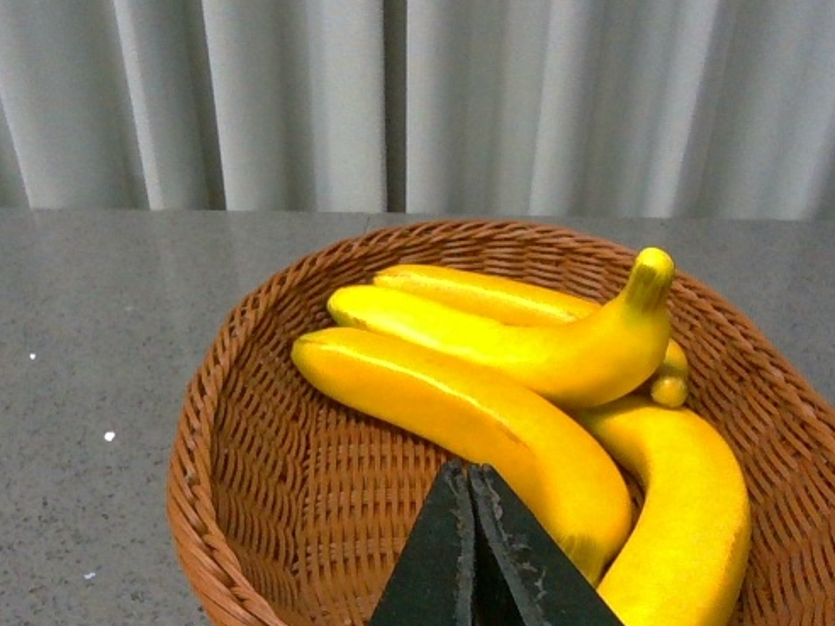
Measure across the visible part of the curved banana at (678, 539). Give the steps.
Physical size: about 4.5 cm
Edge pixels: (623, 546), (749, 530)
Apparent size = sqrt((749 - 623)^2 + (546 - 530)^2) = 127 px
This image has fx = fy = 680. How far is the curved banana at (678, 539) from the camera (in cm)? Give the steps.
Distance = focal length * physical size / apparent size = 680 * 4.5 / 127 = 24.1 cm
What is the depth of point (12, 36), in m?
0.59
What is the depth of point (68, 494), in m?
0.32
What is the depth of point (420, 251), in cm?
43.2
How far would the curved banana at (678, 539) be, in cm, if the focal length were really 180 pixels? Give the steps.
Distance = focal length * physical size / apparent size = 180 * 4.5 / 127 = 6.4 cm
